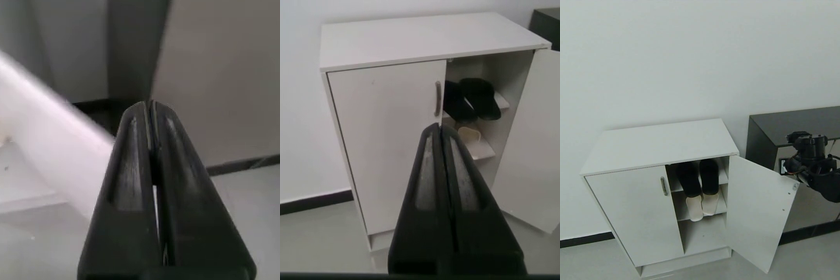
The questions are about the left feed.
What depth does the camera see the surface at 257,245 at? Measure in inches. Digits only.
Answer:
42
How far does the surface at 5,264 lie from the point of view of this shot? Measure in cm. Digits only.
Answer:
100
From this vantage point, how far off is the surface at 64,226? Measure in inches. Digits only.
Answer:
41
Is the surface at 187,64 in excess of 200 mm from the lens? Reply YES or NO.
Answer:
YES
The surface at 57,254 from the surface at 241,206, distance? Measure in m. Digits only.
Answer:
0.63
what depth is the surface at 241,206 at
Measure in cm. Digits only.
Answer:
111
